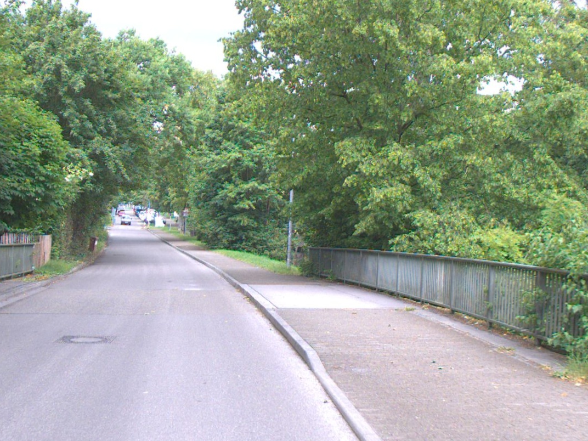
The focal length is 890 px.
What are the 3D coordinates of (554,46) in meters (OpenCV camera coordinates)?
(7.01, -4.46, 24.44)

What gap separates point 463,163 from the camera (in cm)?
2345

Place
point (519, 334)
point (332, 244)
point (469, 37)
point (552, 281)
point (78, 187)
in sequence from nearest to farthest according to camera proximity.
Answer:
point (552, 281) → point (519, 334) → point (469, 37) → point (332, 244) → point (78, 187)

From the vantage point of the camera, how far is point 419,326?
1375 cm

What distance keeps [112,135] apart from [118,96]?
7.83 ft

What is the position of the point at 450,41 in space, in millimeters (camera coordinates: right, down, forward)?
(4315, -4729, 25008)

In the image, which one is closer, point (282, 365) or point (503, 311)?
point (282, 365)

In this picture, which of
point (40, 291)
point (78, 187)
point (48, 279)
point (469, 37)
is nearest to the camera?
point (40, 291)

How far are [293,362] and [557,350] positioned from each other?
11.1 ft

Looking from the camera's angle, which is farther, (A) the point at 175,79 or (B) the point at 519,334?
(A) the point at 175,79

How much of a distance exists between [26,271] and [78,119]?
38.8 ft

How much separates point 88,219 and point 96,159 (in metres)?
7.52

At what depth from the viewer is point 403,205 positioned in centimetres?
2203

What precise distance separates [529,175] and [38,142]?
594 inches

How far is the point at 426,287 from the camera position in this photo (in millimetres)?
17774

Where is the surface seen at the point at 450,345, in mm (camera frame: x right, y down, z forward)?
(2002, 1537, 11534)

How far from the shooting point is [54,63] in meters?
36.6

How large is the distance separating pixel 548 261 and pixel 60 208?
26194 millimetres

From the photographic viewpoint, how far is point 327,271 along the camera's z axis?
95.0 feet

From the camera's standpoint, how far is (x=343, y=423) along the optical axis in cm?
736

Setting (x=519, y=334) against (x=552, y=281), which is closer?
(x=552, y=281)

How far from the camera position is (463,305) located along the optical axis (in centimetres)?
1539

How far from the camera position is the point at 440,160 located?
2277 centimetres
